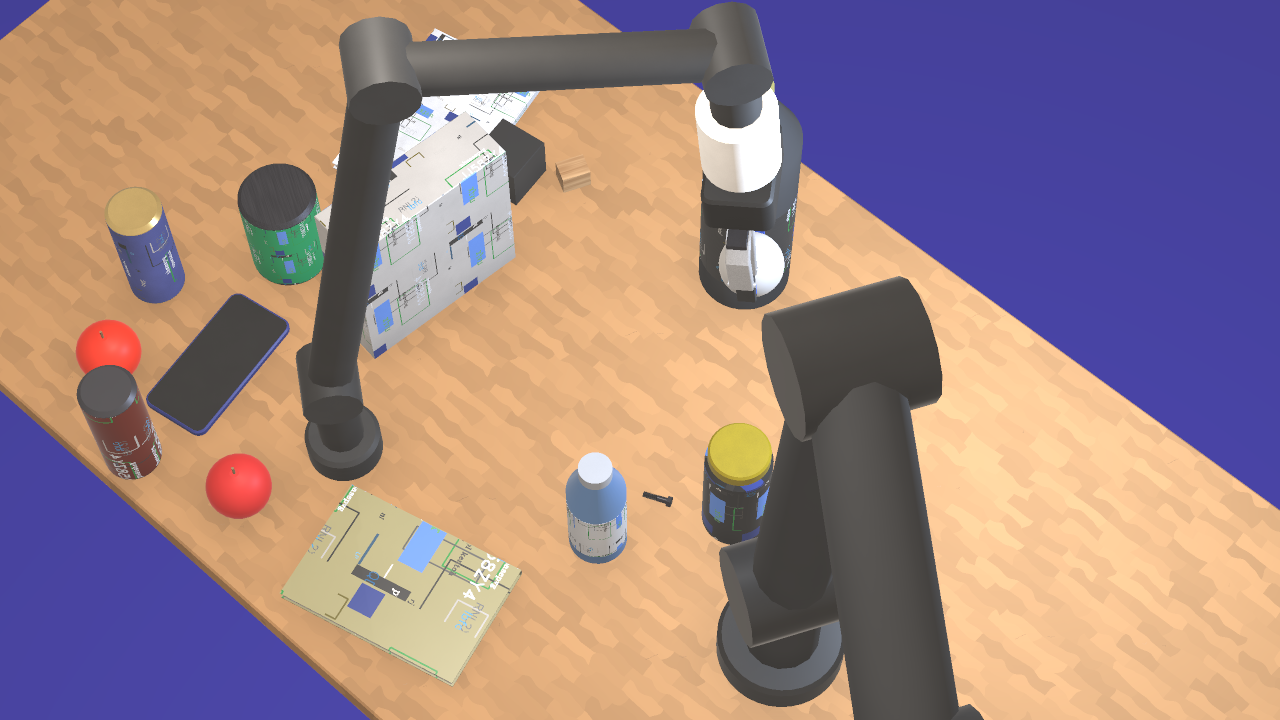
**Is the camera more than 4.3 m away from the bottle at x=596, y=510? True or false?**
false

**How far is it from the bottle at x=596, y=510 over to the phone at x=218, y=364 (meters)? Reply in plain English.**
Looks like 0.42 m.

**distance camera the spot at x=269, y=458
Report lengths in meters. Reply in plain English.**
Close to 2.23 m.

**Depth of the phone at x=218, y=364 from the viewer (meters)? Reply in plain English.**
2.27 m.

